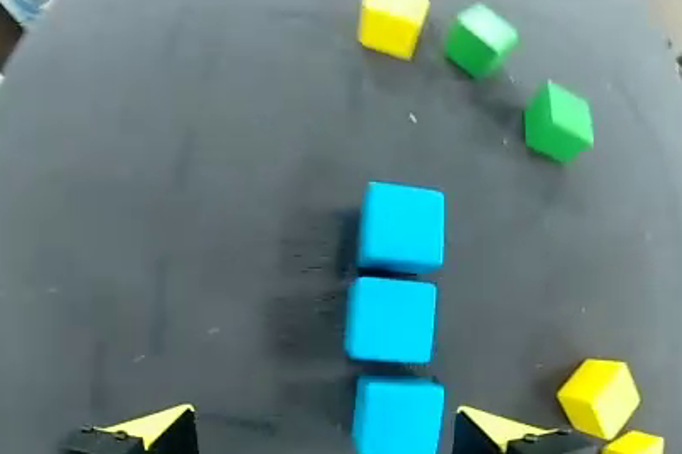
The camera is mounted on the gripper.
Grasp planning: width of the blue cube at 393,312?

~3.3cm.

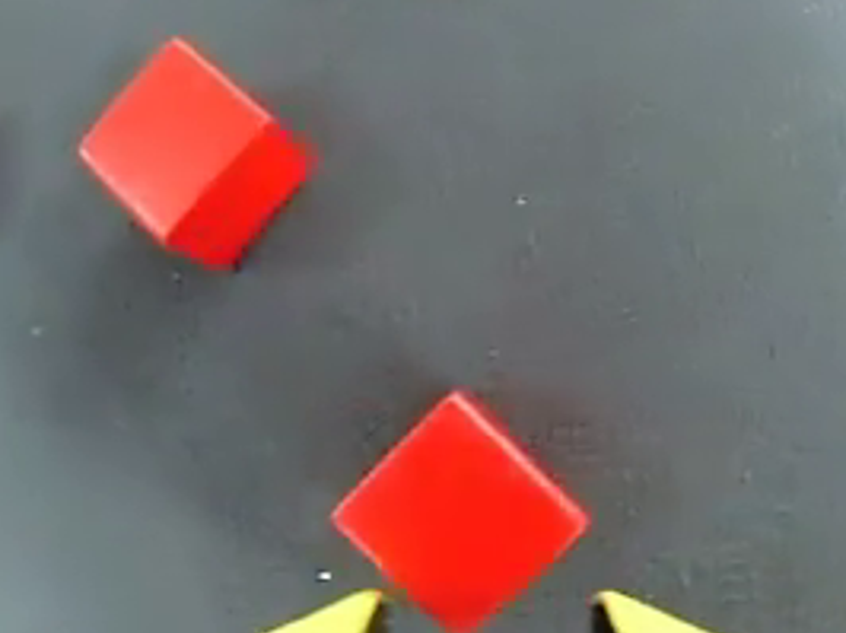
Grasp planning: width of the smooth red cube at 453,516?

~3.0cm.

